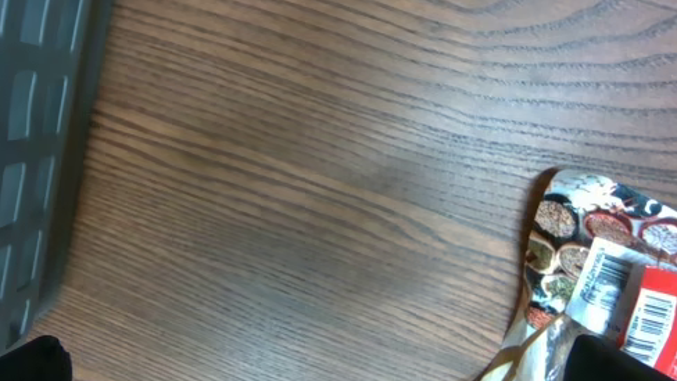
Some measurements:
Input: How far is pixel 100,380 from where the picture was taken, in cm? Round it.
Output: Approx. 26cm.
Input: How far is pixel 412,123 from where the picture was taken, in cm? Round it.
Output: Approx. 23cm.
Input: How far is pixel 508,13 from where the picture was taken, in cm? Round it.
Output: Approx. 22cm.
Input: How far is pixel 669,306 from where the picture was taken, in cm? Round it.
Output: Approx. 19cm.
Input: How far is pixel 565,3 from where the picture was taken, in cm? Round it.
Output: Approx. 22cm.
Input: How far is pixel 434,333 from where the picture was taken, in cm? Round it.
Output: Approx. 25cm.
